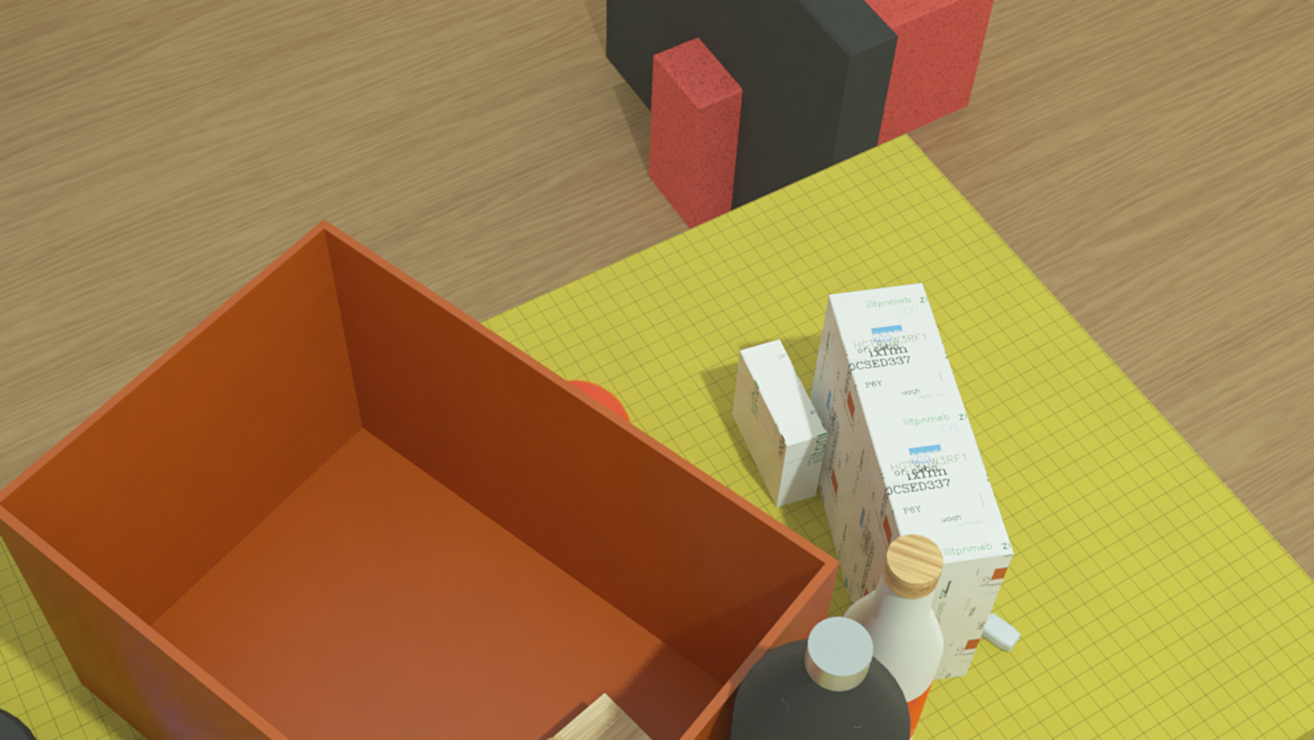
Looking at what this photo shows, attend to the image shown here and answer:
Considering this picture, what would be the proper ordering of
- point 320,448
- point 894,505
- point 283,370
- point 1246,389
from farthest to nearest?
point 1246,389 → point 320,448 → point 283,370 → point 894,505

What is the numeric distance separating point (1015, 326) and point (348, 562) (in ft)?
1.704

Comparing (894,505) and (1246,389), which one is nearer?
(894,505)

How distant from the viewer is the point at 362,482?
1.210 m

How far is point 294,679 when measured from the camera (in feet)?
3.684

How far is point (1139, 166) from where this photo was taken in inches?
104.74

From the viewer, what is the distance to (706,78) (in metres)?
2.385

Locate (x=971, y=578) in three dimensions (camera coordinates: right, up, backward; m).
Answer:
(0.185, -0.123, -1.029)

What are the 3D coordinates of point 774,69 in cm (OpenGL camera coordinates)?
(15.2, 38.8, -226.6)

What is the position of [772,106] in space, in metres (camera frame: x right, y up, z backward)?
(0.153, 0.348, -2.315)

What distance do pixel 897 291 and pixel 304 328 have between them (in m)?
0.377

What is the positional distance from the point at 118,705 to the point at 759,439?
451 millimetres

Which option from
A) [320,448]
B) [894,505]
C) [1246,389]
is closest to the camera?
[894,505]

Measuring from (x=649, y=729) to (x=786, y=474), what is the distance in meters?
0.195

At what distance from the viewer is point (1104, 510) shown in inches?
47.97

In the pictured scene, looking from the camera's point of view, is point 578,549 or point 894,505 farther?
point 578,549

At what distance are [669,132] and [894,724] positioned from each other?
5.596 feet

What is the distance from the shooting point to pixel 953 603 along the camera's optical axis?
3.448ft

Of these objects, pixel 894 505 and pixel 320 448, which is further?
pixel 320 448

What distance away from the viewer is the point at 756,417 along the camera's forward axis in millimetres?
1196

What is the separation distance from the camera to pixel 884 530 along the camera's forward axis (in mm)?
1052

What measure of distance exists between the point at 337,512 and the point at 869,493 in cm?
36.9

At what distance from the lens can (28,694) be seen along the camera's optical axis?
1115 mm
